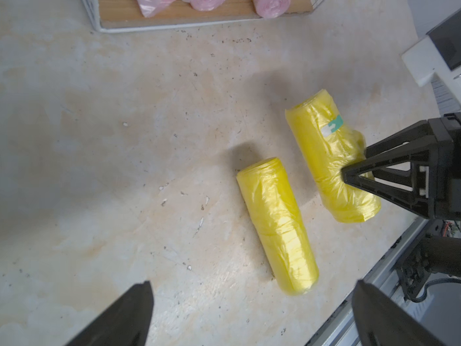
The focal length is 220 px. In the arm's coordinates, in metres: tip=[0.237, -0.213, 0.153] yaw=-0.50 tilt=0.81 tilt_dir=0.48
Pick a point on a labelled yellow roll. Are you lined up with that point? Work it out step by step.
Labelled yellow roll: at (326, 154)
Spot straight below the gripper: (175, 244)
Gap right in the image ≈ 0.129 m
Gap up in the image ≈ 0.082 m
Image right, in the arm's axes = (cos(yaw), sin(yaw)) = (cos(-0.50), sin(-0.50)) = (0.878, -0.479)
Image up, in the arm's axes = (-sin(yaw), cos(yaw)) = (0.479, 0.878)
Move = gap right × image right + gap up × image up = 0.129 × (0.878, -0.479) + 0.082 × (0.479, 0.878) = (0.153, 0.010) m
Target = tip + move = (0.237, -0.213) + (0.153, 0.010) = (0.390, -0.203) m
Length of the move = √(0.153² + 0.010²) = 0.153 m
Lined up (within 0.02 m)? 0.153 ≥ 0.02, so no
